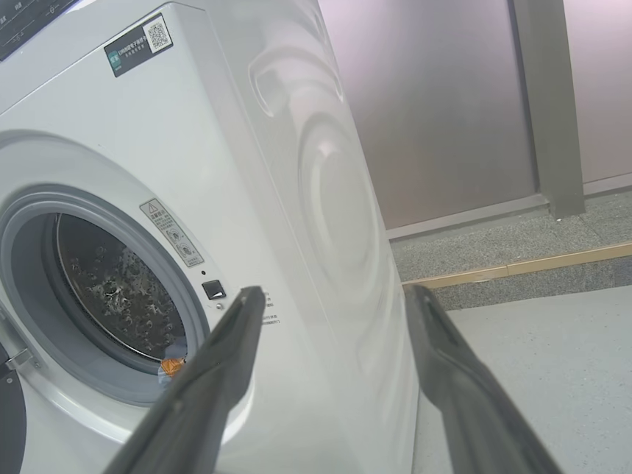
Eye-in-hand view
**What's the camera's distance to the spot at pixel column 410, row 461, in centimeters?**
60.4cm.

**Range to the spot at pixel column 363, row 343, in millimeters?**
513mm.

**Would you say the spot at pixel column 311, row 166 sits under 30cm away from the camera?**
No.

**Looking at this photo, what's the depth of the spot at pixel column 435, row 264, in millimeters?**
1071mm.

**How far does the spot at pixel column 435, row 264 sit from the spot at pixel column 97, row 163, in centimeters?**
91.6cm.

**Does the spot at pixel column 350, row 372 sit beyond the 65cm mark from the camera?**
No.

